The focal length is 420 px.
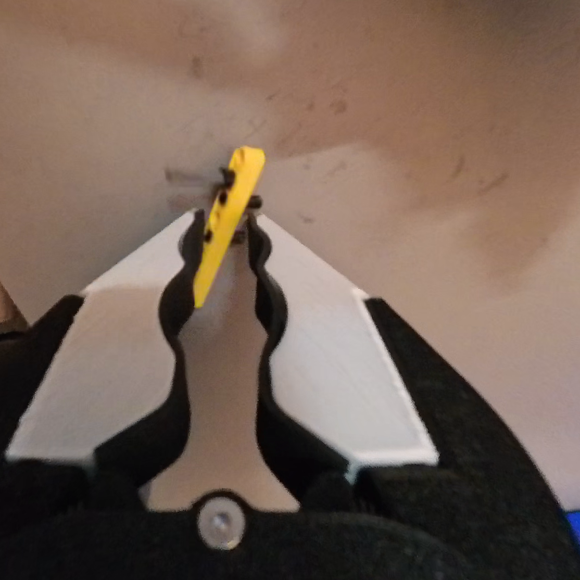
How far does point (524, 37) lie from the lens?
0.139 m

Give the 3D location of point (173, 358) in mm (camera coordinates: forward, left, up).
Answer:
(78, 23, -13)

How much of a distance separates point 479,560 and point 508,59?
0.474 feet

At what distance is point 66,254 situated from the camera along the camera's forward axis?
153 millimetres

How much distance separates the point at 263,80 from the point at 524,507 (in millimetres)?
124

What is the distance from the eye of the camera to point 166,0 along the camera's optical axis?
0.112m

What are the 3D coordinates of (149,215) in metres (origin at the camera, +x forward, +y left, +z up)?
(0.150, 0.054, 0.028)

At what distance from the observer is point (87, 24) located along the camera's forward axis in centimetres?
11.1

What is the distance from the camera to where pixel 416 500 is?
0.064m

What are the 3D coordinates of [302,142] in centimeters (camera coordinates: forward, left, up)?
(14.5, -0.3, 5.2)

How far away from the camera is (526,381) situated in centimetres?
24.0

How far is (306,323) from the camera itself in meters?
0.090

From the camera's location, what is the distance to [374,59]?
134mm

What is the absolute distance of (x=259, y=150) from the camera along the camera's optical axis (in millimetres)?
135

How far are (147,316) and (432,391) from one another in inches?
2.23
